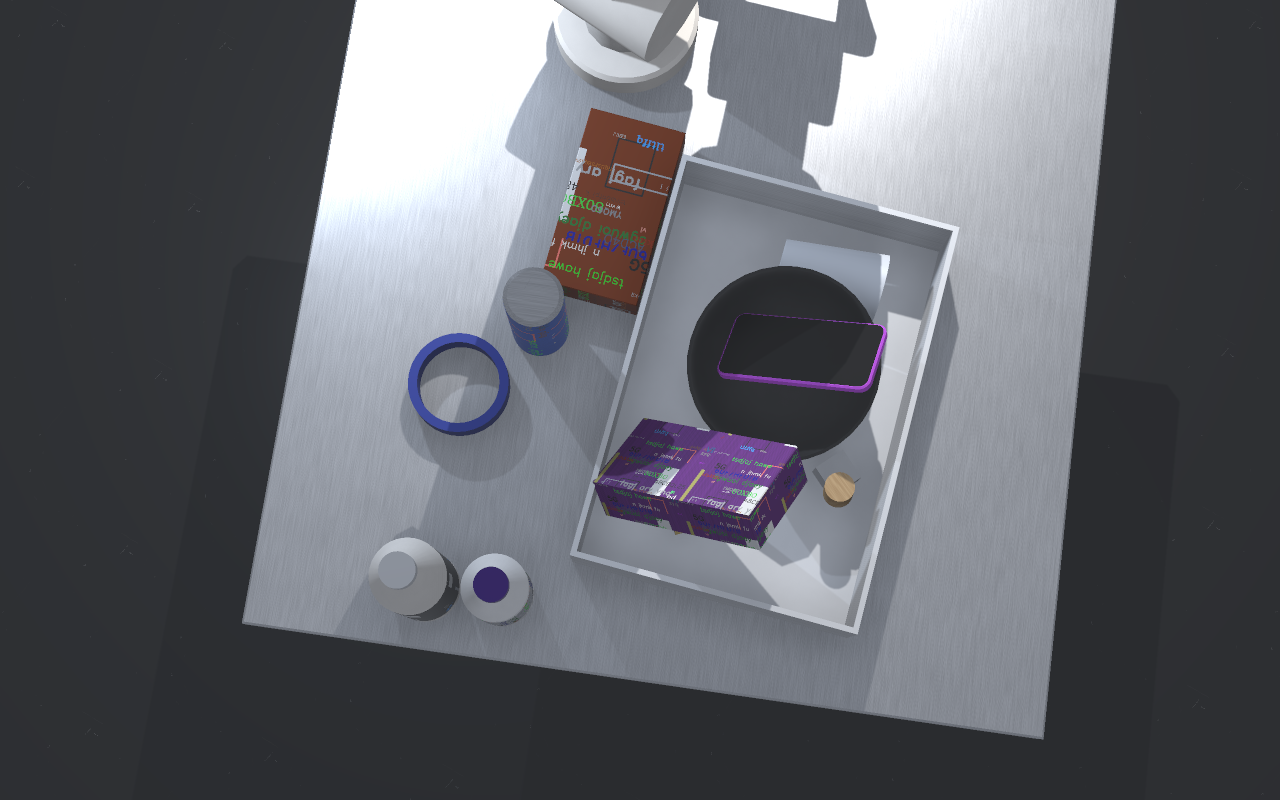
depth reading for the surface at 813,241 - 1.62 m
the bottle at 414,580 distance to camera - 1.37 m
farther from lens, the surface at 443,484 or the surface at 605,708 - the surface at 605,708
